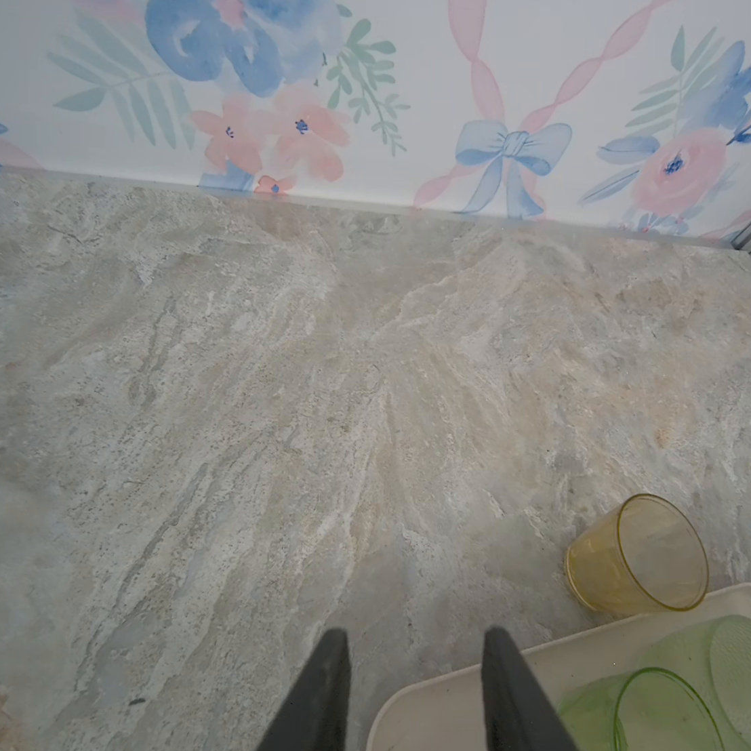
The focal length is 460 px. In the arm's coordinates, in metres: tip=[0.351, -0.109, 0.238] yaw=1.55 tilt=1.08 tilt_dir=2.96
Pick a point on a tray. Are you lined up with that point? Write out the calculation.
Tray: pixel (428, 728)
Spot straight below the gripper: (306, 698)
Error right in the image ≈ 0.076 m
Error up in the image ≈ -0.014 m
Image right, in the arm's axes = (cos(yaw), sin(yaw)) = (cos(1.55), sin(1.55)) = (0.021, 1.000)
Image up, in the arm's axes = (-sin(yaw), cos(yaw)) = (-1.000, 0.021)
Move = error right × image right + error up × image up = 0.076 × (0.021, 1.000) + (-0.014) × (-1.000, 0.021) = (0.016, 0.076) m
Goal = tip + move = (0.351, -0.109) + (0.016, 0.076) = (0.367, -0.033) m
Distance to move = √(0.016² + 0.076²) = 0.078 m
Lined up (within 0.02 m)? 0.078 ≥ 0.02, so no
